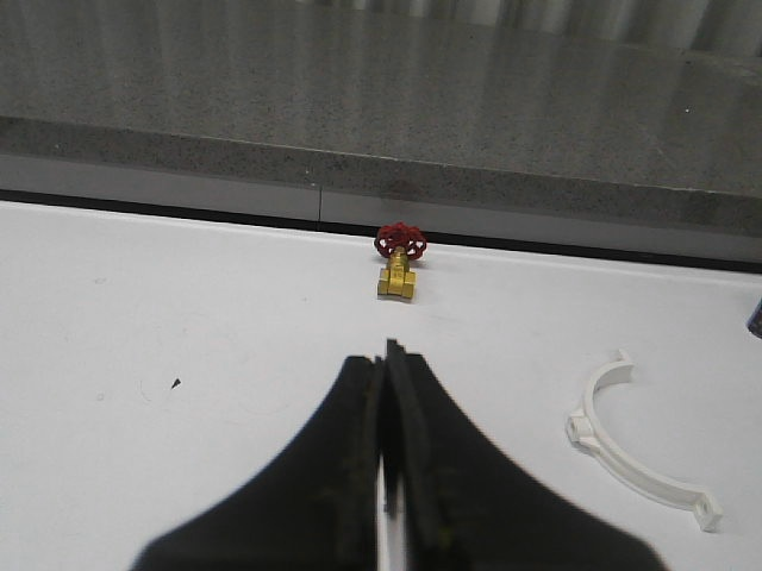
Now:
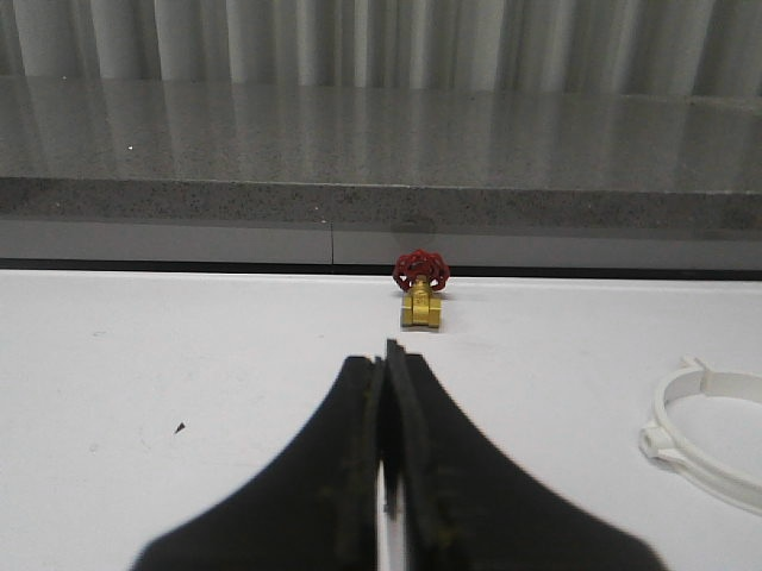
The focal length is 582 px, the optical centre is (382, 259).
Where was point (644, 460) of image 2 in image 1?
[568, 443]
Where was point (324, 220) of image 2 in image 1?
[314, 183]
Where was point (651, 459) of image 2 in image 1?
[574, 443]
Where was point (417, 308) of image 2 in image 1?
[393, 280]
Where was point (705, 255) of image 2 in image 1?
[662, 242]
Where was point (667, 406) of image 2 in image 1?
[596, 394]
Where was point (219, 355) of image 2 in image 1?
[211, 312]
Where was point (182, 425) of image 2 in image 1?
[178, 380]
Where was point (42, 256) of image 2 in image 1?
[41, 192]
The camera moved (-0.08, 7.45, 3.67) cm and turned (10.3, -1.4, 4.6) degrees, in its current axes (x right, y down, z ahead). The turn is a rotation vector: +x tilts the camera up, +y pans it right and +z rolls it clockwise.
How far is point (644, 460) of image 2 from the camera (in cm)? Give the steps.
In image 1: (568, 443)
Lens distortion: small
With the camera's turn undone = (568, 443) rotated by (-10.3, 1.4, -4.6) degrees = (619, 550)
Parallax in y = 550 - 460 = 90 px
Pixels from centre = 550 - 259 = 291 px
Depth = (focal length * move down - pixels from centre * move ahead) / parallax = (582 * 7.45 - 291 * 3.67) / 90 = (4335.9 - 1067.97) / 90 = 3267.93 / 90 = 36.3 cm
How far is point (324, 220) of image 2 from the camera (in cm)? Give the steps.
In image 1: (314, 183)
Lens distortion: small
With the camera's turn undone = (314, 183) rotated by (-10.3, 1.4, -4.6) degrees = (327, 293)
Parallax in y = 293 - 220 = 73 px
Pixels from centre = 293 - 259 = 34 px
Depth = (focal length * move down - pixels from centre * move ahead) / parallax = (582 * 7.45 - 34 * 3.67) / 73 = (4335.9 - 124.78) / 73 = 4211.12 / 73 = 57.7 cm
